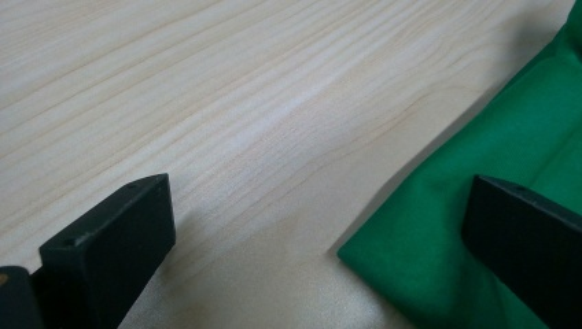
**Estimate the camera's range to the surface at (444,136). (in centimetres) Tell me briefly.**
Estimated at 11.7 cm.

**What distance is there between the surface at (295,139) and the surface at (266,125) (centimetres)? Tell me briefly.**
About 1.3 cm, straight-line.

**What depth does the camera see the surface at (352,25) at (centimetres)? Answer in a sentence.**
I'd estimate 14.6 cm.

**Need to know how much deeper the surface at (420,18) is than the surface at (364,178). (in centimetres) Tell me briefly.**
Roughly 4.3 cm farther from the camera.

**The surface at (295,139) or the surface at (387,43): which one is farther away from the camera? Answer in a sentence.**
The surface at (387,43) is farther.

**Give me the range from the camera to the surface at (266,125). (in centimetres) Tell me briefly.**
Around 11.7 cm.

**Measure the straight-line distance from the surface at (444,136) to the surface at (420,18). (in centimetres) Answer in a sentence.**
They're about 7.2 cm apart.

